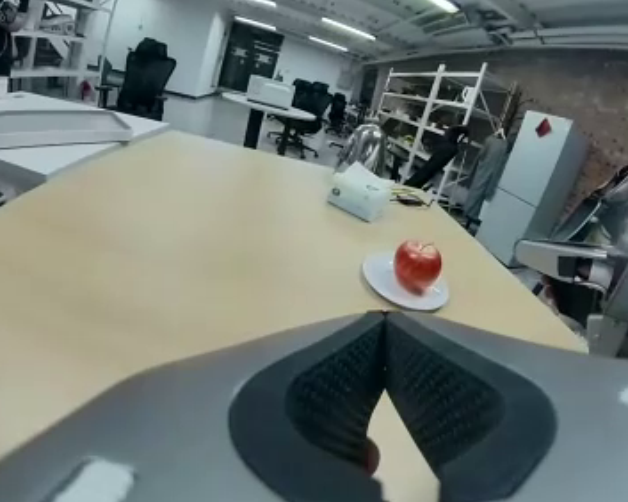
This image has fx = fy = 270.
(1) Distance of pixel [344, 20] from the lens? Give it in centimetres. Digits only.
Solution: 395
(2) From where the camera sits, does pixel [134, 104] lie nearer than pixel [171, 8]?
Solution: Yes.
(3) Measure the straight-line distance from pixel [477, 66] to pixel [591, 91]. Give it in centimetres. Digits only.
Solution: 199
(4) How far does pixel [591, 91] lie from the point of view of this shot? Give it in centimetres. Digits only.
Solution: 143
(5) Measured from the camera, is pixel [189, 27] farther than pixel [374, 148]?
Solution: Yes.
